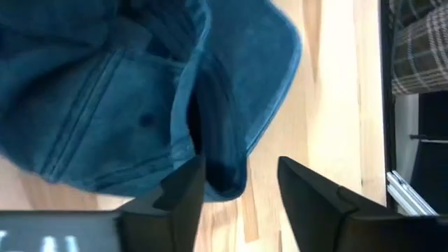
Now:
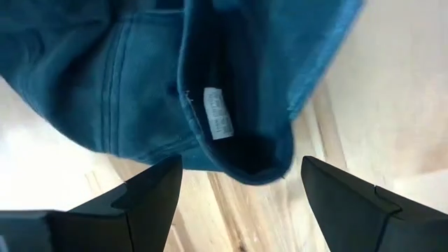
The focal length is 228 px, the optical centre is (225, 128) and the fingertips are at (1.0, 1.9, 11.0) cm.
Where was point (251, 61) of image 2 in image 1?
[216, 111]
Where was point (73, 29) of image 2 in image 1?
[56, 42]
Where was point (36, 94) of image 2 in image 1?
out of view
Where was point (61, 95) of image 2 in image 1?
[17, 103]
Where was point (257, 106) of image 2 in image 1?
[218, 144]
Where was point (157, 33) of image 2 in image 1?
[146, 71]
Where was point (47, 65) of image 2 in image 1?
[18, 66]
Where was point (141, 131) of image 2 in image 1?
[98, 155]
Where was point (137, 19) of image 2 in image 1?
[129, 55]
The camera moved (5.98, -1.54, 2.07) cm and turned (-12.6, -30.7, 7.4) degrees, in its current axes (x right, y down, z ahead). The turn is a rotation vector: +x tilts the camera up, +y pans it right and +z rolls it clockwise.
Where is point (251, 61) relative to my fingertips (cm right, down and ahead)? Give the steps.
In image 1: (216, 111)
Lens distortion: small
With the camera's turn undone = (216, 111) rotated by (12.6, 30.7, -7.4) degrees = (345, 44)
Shift in x = 345 - 251 = 94 px
Pixels from centre = 345 - 225 = 120 px
Depth = (focal length * move right - pixels from centre * move ahead) / shift = (228 * 5.98 - 120 * 2.07) / 94 = (1363.44 - 248.4) / 94 = 1115.04 / 94 = 11.9 cm
Right of the camera = (x - centre x) * depth / focal length = (251 - 225) * 11.9 / 228 = 1.4 cm
Down from the camera = (y - centre y) * depth / focal length = (61 - 128) * 11.9 / 228 = -3.5 cm
From the fingertips = (right, down, depth) - fingertips = (1.4, -3.5, 11.9) - (1.0, 1.9, 11.0) = (0.4, -5.4, 0.9) cm
Would the fingertips close on that exact spot? no
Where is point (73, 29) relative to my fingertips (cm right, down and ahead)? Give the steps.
In image 1: (56, 42)
Lens distortion: small
With the camera's turn undone = (56, 42) rotated by (12.6, 30.7, -7.4) degrees = (184, 18)
Shift in x = 184 - 73 = 111 px
Pixels from centre = 184 - 225 = -41 px
Depth = (focal length * move right - pixels from centre * move ahead) / shift = (228 * 5.98 - (-41) * 2.07) / 111 = (1363.44 - (-84.87)) / 111 = 1448.31 / 111 = 13.0 cm
Right of the camera = (x - centre x) * depth / focal length = (73 - 225) * 13.0 / 228 = -8.7 cm
Down from the camera = (y - centre y) * depth / focal length = (29 - 128) * 13.0 / 228 = -5.6 cm
From the fingertips = (right, down, depth) - fingertips = (-8.7, -5.6, 13.0) - (1.0, 1.9, 11.0) = (-9.7, -7.5, 2.0) cm
Would the fingertips close on that exact spot? no
